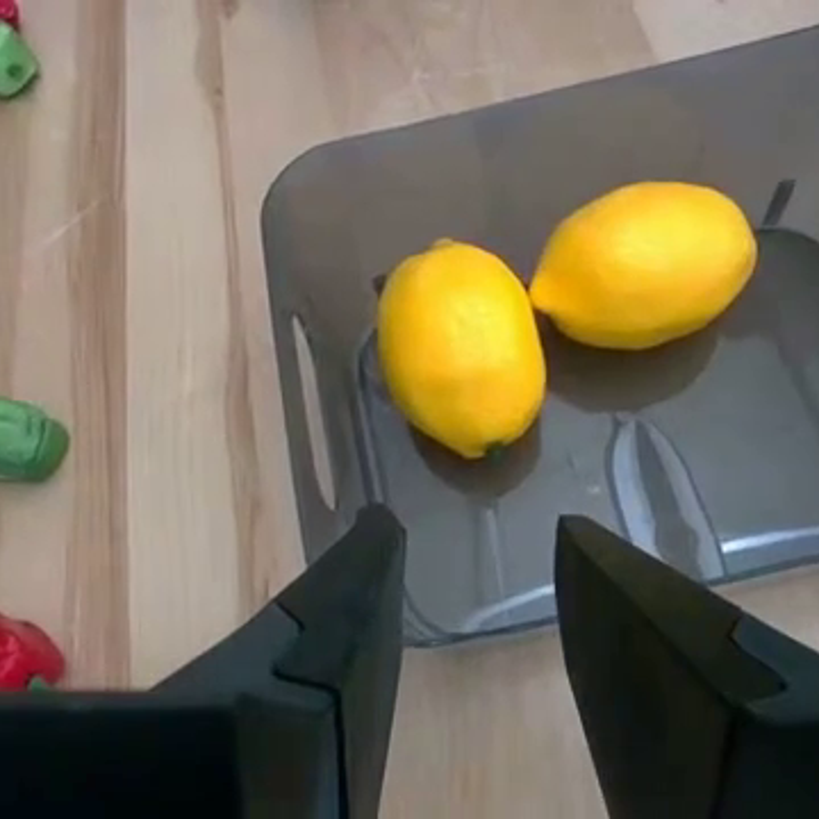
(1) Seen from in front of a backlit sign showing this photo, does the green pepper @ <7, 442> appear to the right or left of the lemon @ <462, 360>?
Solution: left
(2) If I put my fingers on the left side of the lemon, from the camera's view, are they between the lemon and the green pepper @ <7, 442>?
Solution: yes
